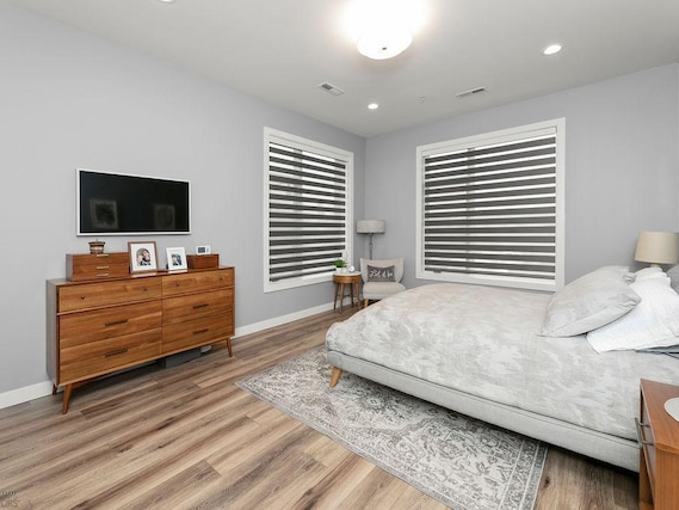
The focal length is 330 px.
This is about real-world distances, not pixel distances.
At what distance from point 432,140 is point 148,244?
3.91 m

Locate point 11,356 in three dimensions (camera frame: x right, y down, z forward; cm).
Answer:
(-233, 72, 224)

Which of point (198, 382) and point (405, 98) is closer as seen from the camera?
point (198, 382)

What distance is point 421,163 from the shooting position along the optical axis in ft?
16.1

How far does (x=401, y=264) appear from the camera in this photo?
497cm

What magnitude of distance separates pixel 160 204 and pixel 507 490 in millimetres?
3249

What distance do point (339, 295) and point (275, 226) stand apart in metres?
1.67

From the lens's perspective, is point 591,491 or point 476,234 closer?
point 591,491

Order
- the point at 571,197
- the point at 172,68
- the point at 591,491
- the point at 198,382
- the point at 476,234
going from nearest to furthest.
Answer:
1. the point at 591,491
2. the point at 198,382
3. the point at 172,68
4. the point at 571,197
5. the point at 476,234

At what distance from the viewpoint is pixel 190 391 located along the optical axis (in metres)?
2.47

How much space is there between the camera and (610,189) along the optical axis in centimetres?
356

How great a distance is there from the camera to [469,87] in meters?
3.65

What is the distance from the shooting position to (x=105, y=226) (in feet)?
8.68

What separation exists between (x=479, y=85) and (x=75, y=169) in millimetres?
3932

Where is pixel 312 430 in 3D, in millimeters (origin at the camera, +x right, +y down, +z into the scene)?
(-173, 1084, 2009)

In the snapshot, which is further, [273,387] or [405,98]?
[405,98]

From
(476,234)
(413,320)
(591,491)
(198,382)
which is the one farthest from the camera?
(476,234)

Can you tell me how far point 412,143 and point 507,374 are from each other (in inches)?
155

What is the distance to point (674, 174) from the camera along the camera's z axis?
129 inches

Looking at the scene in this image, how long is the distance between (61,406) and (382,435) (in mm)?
2227

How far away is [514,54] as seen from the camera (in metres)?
2.99

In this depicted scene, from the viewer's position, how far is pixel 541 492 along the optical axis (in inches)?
60.7

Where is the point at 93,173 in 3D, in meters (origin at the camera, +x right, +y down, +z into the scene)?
(-1.99, -0.65, 2.57)
